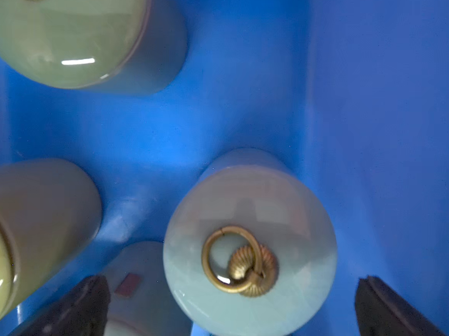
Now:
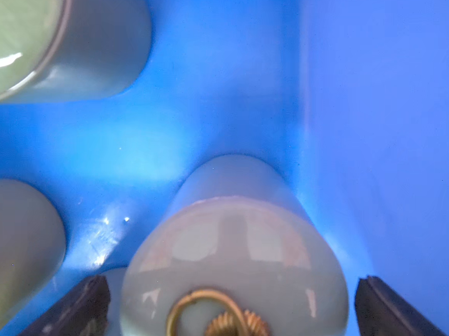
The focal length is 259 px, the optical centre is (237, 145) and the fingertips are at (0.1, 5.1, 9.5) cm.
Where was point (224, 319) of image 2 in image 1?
[244, 250]
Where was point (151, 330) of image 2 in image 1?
[189, 258]
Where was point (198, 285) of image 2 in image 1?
[227, 223]
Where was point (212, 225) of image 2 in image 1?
[237, 184]
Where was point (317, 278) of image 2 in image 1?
[313, 225]
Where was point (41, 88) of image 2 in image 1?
[107, 82]
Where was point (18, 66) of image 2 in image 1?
[102, 65]
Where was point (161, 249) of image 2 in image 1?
[196, 200]
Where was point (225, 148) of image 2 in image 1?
[240, 142]
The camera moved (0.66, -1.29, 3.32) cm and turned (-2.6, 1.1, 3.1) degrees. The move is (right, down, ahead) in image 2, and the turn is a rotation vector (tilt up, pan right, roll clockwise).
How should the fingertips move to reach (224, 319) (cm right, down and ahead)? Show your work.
Same point in image 1: (244, 250)
Lens distortion: small
With the camera's turn undone = (244, 250) rotated by (2.6, -1.1, -3.1) degrees = (244, 236)
Parallax in y = 236 - 319 = -83 px
Pixels from centre = 236 - 145 = 91 px
Depth = (focal length * move down - pixels from centre * move ahead) / parallax = (259 * (-1.29) - 91 * 3.32) / (-83) = (-334.11 - 302.12) / (-83) = -636.23 / (-83) = 7.7 cm
Right of the camera ~ -0.4 cm
Down from the camera ~ 4.8 cm
From the fingertips = (right, down, depth) - fingertips = (-0.4, 4.8, 7.7) - (0.1, 5.1, 9.5) = (-0.5, -0.3, -1.8) cm
Would the fingertips close on that exact spot? maybe
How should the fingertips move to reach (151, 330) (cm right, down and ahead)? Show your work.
Same point in image 1: (189, 258)
Lens distortion: small
With the camera's turn undone = (189, 258) rotated by (2.6, -1.1, -3.1) degrees = (191, 247)
Parallax in y = 247 - 330 = -83 px
Pixels from centre = 247 - 145 = 102 px
Depth = (focal length * move down - pixels from centre * move ahead) / parallax = (259 * (-1.29) - 102 * 3.32) / (-83) = (-334.11 - 338.64) / (-83) = -672.75 / (-83) = 8.1 cm
Right of the camera ~ -2.7 cm
Down from the camera ~ 5.4 cm
From the fingertips = (right, down, depth) - fingertips = (-2.7, 5.4, 8.1) - (0.1, 5.1, 9.5) = (-2.8, 0.3, -1.4) cm
Would the fingertips close on that exact spot? maybe
